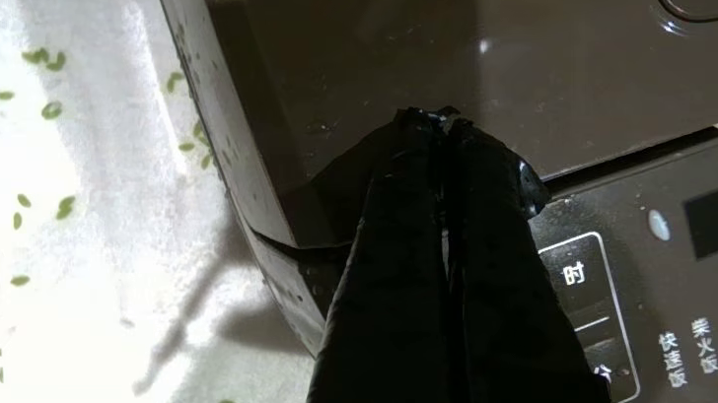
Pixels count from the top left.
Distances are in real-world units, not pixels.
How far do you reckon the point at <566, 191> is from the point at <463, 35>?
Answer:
4.2 centimetres
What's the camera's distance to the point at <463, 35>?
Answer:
13.4 centimetres
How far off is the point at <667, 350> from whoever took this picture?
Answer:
14.8 centimetres
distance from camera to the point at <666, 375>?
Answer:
14.8 centimetres
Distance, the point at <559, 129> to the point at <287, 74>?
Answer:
6.1 centimetres
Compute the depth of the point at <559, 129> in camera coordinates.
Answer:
13.9 centimetres
